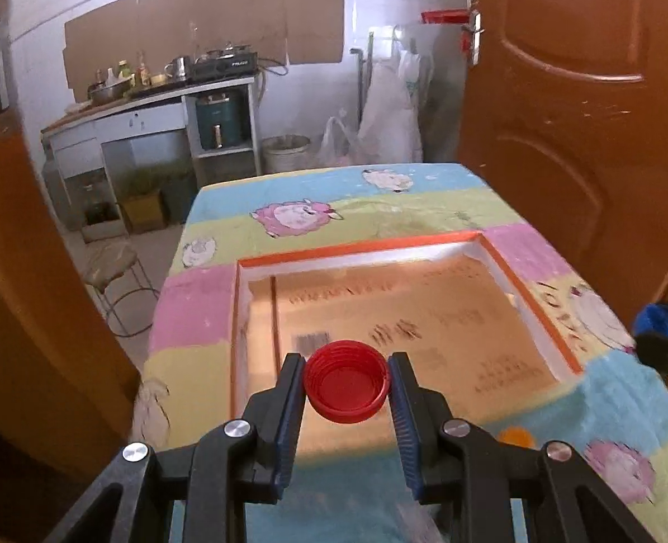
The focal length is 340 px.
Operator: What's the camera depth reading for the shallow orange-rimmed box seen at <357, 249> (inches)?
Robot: 15.4
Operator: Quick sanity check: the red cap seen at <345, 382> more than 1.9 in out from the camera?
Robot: Yes
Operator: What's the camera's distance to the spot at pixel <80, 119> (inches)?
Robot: 49.0
